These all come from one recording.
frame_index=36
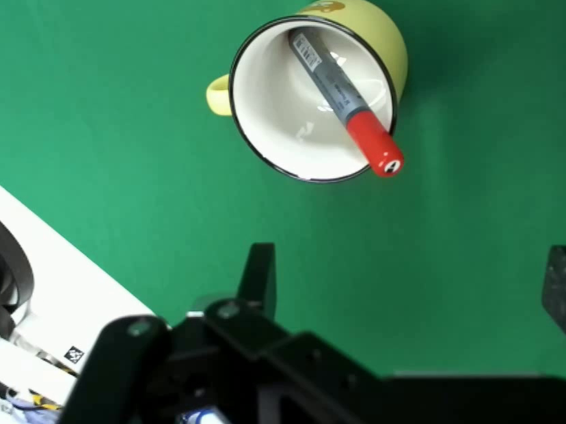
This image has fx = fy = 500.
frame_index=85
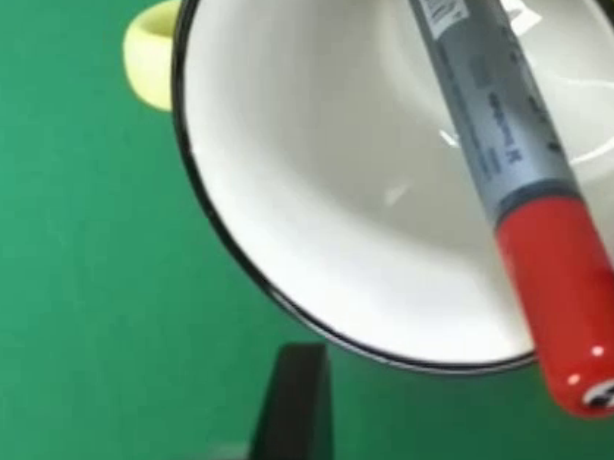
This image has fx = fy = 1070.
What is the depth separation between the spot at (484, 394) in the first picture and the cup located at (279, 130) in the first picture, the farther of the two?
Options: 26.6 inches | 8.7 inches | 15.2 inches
8.7 inches

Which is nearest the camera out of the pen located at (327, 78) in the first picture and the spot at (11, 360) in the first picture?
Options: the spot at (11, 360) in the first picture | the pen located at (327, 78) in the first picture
the pen located at (327, 78) in the first picture

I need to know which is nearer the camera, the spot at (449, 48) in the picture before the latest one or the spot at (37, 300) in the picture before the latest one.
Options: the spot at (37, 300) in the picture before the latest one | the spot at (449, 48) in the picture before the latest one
the spot at (449, 48) in the picture before the latest one

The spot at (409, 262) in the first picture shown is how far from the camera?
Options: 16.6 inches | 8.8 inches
16.6 inches

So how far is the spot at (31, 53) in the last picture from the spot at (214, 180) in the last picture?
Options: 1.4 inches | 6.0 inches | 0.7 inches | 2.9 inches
6.0 inches

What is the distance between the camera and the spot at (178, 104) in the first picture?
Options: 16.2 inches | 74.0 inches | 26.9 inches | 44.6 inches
16.2 inches

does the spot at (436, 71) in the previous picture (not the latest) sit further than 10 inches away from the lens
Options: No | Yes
Yes

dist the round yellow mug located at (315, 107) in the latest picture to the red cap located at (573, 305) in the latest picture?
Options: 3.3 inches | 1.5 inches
3.3 inches

